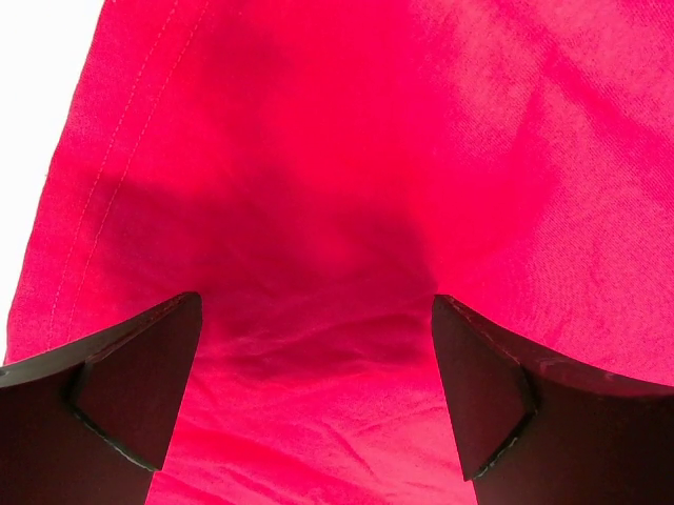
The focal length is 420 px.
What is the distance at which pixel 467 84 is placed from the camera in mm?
121

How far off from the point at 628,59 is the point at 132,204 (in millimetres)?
158

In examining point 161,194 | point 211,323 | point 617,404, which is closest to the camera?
point 617,404

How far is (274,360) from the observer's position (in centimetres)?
17.0

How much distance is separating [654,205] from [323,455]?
17.5 centimetres

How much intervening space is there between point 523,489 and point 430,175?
90mm

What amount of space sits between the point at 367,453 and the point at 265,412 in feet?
0.192

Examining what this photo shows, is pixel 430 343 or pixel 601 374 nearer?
pixel 601 374

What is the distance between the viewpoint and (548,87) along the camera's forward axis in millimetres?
122

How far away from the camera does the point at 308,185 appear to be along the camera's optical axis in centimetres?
13.5

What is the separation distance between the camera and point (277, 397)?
0.594ft

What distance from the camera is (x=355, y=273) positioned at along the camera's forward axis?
0.152 meters

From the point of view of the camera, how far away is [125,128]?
4.89 inches

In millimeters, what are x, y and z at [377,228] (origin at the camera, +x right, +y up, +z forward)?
(17, 10, 143)

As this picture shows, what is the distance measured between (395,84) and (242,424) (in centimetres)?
15.7

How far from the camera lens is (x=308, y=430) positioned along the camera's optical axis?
7.60 inches

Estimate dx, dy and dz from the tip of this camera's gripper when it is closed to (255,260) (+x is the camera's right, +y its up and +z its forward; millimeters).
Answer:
(-21, 15, -1)

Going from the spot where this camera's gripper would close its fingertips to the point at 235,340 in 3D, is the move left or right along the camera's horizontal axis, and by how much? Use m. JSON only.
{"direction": "left", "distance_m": 0.032}

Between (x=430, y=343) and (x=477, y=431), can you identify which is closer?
(x=477, y=431)

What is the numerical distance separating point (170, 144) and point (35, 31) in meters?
0.043

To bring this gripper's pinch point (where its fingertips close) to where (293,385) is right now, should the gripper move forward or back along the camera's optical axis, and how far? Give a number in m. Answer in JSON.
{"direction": "forward", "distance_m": 0.028}

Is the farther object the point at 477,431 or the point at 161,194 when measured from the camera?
the point at 161,194

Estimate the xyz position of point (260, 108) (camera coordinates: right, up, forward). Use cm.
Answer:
(-2.0, 4.4, 12.2)

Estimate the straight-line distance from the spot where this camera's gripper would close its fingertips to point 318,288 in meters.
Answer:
0.007

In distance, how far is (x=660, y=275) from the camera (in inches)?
6.13

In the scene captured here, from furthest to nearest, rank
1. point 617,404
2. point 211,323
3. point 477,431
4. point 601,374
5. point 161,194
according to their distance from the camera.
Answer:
point 211,323 > point 161,194 > point 477,431 > point 601,374 > point 617,404

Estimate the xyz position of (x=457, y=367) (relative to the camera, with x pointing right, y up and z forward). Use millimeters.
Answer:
(37, -32, 119)
